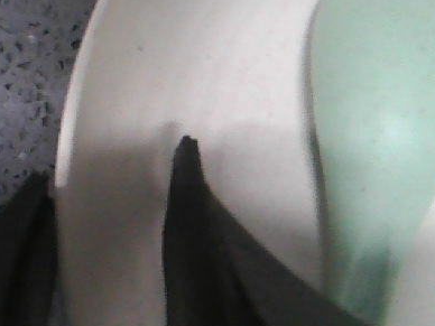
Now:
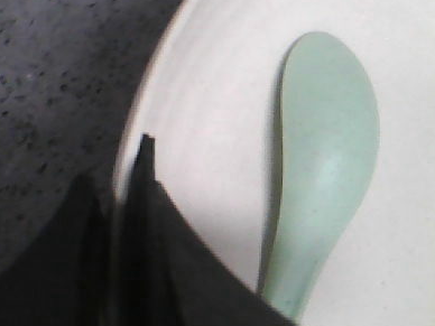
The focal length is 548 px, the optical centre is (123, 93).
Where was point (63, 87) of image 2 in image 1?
[75, 44]
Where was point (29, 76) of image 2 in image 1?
[31, 38]
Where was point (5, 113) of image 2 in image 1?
[8, 86]
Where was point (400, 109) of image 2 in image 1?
out of view
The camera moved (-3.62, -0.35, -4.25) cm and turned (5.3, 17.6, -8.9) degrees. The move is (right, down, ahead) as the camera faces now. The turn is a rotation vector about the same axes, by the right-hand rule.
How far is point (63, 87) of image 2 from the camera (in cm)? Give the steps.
Same point in image 1: (75, 44)
Lens distortion: small
Without the rotation = (75, 44) rotated by (-5.3, -17.6, 8.9) degrees = (-99, 72)
Parallax in x = -99 - 63 = -162 px
Pixels from centre = -99 - 123 = -222 px
Depth = (focal length * move right - pixels from centre * move ahead) / parallax = (548 * (-3.62) - (-222) * (-4.25)) / (-162) = (-1983.76 - 943.5) / (-162) = -2927.26 / (-162) = 18.1 cm
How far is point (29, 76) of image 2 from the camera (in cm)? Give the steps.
Same point in image 1: (31, 38)
Lens distortion: small
Without the rotation = (31, 38) rotated by (-5.3, -17.6, 8.9) degrees = (-149, 57)
Parallax in x = -149 - 29 = -178 px
Pixels from centre = -149 - 123 = -272 px
Depth = (focal length * move right - pixels from centre * move ahead) / parallax = (548 * (-3.62) - (-272) * (-4.25)) / (-178) = (-1983.76 - 1156) / (-178) = -3139.76 / (-178) = 17.6 cm
